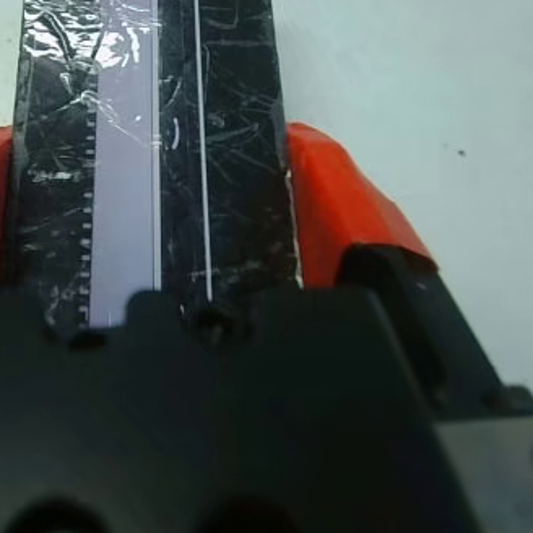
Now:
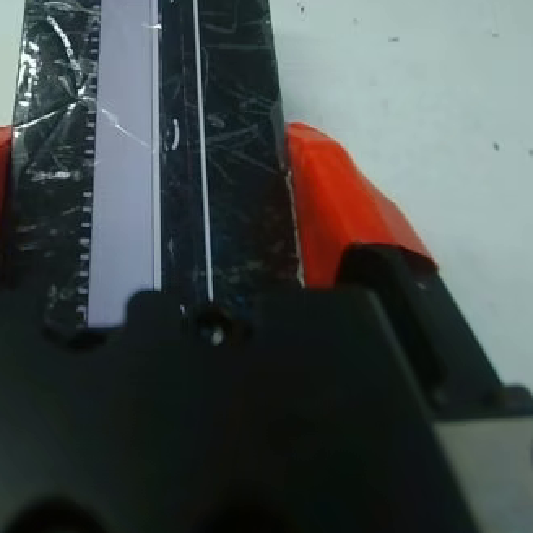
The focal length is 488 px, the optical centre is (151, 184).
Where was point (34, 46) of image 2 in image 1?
moved
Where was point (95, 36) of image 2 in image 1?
moved
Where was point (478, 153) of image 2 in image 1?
out of view
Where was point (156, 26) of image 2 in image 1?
moved
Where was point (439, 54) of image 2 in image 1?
out of view
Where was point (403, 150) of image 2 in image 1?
out of view
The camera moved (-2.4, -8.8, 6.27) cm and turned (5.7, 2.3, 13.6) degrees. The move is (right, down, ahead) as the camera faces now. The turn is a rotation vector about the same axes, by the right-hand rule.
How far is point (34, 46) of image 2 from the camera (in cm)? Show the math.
In image 1: it moved, so can't triangulate
Estimated depth ≈ 11.5 cm
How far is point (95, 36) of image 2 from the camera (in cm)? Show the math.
In image 1: it moved, so can't triangulate
Estimated depth ≈ 11.6 cm
